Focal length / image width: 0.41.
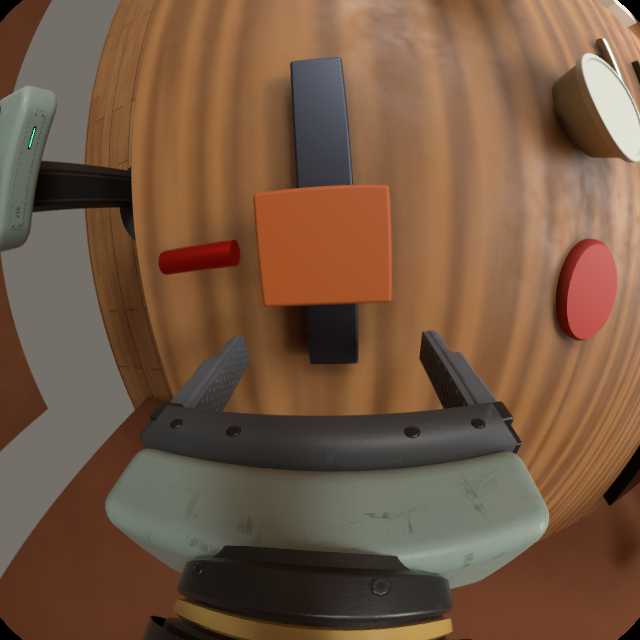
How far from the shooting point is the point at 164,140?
15.5 centimetres

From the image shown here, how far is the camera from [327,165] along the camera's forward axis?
0.142m

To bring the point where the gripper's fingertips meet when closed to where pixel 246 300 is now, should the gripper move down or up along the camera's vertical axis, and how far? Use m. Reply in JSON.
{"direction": "up", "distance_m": 0.033}

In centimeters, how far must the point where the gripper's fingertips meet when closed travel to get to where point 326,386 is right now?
6.7

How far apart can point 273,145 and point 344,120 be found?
55 mm

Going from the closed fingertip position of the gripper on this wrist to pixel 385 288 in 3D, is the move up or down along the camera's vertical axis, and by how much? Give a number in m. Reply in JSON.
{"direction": "up", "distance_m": 0.032}

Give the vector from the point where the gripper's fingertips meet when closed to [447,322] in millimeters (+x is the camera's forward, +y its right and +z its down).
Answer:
(28, 92, -16)

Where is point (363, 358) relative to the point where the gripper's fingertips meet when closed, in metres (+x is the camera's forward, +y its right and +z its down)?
(0.043, 0.027, 0.013)

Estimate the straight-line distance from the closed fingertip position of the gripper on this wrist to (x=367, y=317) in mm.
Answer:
46

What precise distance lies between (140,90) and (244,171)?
156 millimetres

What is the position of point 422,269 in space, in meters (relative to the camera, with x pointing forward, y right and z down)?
(0.179, 0.074, -0.037)

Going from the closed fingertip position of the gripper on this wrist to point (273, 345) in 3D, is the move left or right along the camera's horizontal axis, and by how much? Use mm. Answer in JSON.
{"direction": "left", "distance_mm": 45}

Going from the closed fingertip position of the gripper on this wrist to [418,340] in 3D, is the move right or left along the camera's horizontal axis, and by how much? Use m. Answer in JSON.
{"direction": "right", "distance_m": 0.070}

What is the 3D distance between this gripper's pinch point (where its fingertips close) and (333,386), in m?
0.067

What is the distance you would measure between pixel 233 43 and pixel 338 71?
0.107 metres

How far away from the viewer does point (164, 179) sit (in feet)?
0.549

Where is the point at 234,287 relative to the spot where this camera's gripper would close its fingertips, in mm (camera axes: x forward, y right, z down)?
(32, -74, -43)

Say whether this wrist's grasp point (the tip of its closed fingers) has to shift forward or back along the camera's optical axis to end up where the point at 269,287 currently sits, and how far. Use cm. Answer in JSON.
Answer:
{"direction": "back", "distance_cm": 4.1}

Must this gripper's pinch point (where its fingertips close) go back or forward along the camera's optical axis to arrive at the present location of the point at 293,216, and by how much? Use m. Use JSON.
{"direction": "back", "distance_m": 0.052}

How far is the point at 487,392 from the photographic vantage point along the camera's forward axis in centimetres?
9.2
